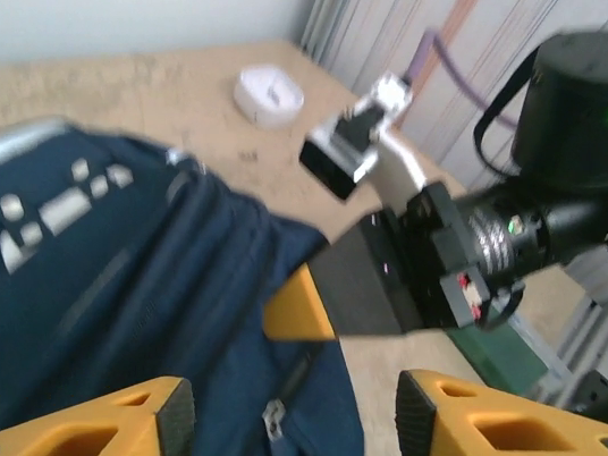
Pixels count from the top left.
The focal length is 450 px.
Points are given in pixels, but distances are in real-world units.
Q: Give me the direct distance from the point at 437,305 to the point at 516,353.
A: I get 36cm.
Q: Can you measure the point at 19,16 to the point at 546,234?
A: I get 65cm.
Q: between the point at 522,236 and the point at 589,422 which is further from camera
A: The point at 522,236 is the farther one.
Q: Quick sanity check: the point at 546,234 more than 9.3cm out from the camera? Return a boolean.
A: True
Q: Who's closer to the camera, the point at 90,64 or the point at 437,305?
A: The point at 437,305 is closer to the camera.
Q: So how far is the point at 589,422 from the point at 90,64?
A: roughly 72cm
Q: What's the distance to the point at 19,16 from the camera position?
A: It's roughly 55cm from the lens.
